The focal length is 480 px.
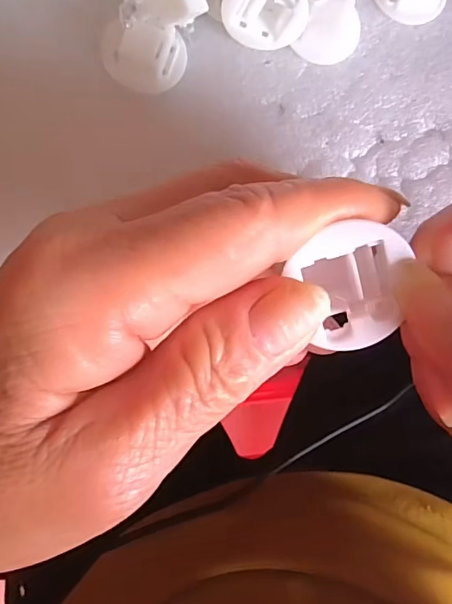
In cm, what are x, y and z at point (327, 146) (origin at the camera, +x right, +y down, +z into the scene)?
(4.3, -6.6, 19.8)

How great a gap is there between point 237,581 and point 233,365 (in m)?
0.205

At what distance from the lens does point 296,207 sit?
101 millimetres

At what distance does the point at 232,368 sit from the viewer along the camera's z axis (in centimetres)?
10.3

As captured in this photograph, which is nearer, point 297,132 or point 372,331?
point 372,331

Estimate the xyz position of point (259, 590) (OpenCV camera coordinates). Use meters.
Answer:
(0.018, 0.149, 0.253)

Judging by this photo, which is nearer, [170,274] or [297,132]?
[170,274]

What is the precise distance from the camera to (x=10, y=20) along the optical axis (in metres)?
0.196

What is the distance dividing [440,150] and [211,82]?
4.00 inches

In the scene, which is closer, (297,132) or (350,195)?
(350,195)

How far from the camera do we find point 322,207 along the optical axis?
10.4cm

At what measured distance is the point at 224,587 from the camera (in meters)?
0.256

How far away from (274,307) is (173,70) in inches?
5.28

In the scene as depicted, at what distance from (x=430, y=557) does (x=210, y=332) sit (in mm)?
273

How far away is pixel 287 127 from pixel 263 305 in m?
0.121

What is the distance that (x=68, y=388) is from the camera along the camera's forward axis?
0.094 metres

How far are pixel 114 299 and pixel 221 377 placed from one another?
0.028m

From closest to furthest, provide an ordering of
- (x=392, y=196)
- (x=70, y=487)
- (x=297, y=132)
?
(x=70, y=487)
(x=392, y=196)
(x=297, y=132)

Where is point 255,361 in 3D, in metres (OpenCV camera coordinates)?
(0.007, 0.013, 0.105)

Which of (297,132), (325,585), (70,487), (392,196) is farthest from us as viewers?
(325,585)

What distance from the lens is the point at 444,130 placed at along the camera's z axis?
0.658 ft

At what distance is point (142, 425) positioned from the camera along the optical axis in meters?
0.095

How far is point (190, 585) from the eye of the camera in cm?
26.0
